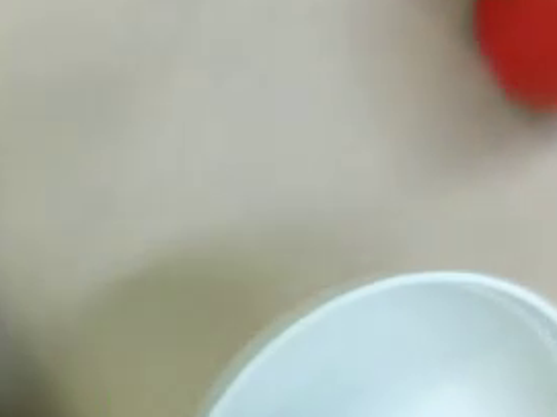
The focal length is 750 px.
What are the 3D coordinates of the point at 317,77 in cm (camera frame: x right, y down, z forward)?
(1.4, -4.5, 25.6)

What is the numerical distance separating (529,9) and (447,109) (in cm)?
5.8

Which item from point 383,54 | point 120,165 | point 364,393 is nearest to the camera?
point 364,393

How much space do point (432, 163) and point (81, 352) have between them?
0.470 feet

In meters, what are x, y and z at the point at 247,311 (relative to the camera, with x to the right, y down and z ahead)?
(-0.010, 0.036, 0.257)

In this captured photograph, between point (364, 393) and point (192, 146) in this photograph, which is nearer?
point (364, 393)

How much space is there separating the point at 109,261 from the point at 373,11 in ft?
0.418

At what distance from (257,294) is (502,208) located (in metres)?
0.105

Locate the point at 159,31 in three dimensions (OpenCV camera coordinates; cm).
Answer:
(-3.8, -5.8, 23.7)

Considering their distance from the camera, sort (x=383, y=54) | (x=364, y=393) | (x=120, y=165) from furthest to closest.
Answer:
1. (x=383, y=54)
2. (x=120, y=165)
3. (x=364, y=393)

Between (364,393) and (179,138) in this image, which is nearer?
(364,393)

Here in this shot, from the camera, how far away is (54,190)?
0.232 meters

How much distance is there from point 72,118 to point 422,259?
137 millimetres

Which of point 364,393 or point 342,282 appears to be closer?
point 364,393

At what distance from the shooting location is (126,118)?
237 millimetres

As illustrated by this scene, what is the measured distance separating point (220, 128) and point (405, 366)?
117 mm

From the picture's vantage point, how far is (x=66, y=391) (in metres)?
0.240

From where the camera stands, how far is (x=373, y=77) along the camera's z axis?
0.862 feet

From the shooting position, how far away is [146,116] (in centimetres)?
23.9

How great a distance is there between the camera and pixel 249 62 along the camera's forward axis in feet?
0.813

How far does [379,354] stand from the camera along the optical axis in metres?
0.156

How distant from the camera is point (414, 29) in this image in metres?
0.266

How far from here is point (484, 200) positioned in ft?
0.930
